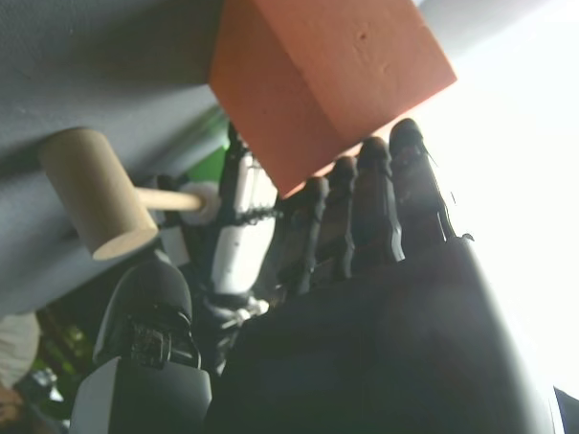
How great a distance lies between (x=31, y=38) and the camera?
13.4cm

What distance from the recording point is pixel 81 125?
0.672ft

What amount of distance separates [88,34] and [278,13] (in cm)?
8.7

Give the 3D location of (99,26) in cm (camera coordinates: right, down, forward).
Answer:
(-8.4, -8.4, 14.9)

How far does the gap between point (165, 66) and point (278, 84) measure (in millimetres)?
76

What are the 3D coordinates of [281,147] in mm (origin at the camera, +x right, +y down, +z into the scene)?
(-5, -45, 210)

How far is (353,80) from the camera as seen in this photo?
170 millimetres

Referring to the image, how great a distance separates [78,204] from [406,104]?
0.644 ft

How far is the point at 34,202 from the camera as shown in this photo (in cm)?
25.6

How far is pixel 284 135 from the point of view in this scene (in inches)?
7.86

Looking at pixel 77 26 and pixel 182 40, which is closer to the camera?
pixel 77 26

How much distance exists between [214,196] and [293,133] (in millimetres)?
161

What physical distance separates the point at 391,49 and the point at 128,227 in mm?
183

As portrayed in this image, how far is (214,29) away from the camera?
201 mm

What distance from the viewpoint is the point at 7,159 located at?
0.190 metres

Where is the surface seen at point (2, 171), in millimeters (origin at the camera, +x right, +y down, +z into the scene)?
(-171, -27, 198)

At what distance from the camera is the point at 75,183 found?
19.3 cm

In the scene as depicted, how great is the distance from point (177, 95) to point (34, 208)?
14.9 cm

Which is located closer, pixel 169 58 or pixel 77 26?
pixel 77 26

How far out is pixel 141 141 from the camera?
0.896ft
